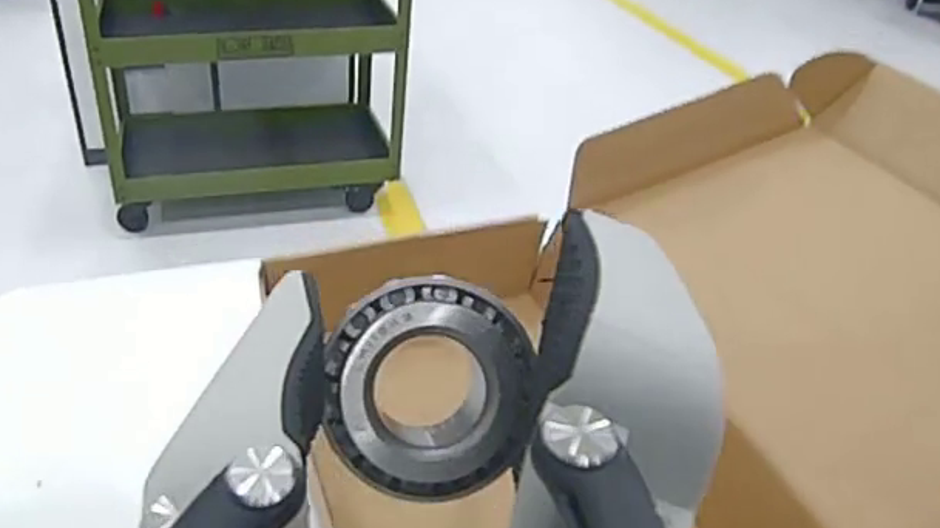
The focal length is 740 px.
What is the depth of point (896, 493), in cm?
32.8
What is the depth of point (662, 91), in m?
2.19
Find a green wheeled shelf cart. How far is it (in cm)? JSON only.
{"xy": [314, 145], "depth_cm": 170.1}
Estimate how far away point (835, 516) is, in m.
0.33
